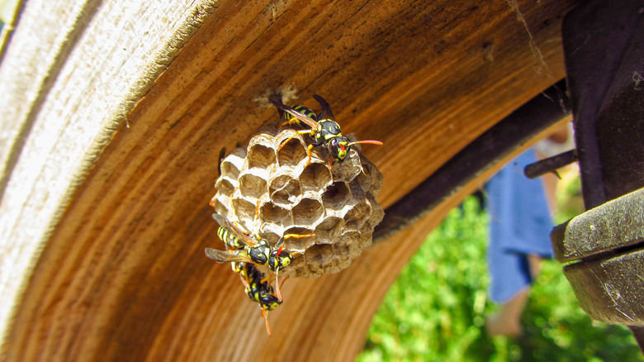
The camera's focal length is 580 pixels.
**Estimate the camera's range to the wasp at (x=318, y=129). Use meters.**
~0.111 m

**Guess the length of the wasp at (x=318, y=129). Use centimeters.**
~2.3 cm

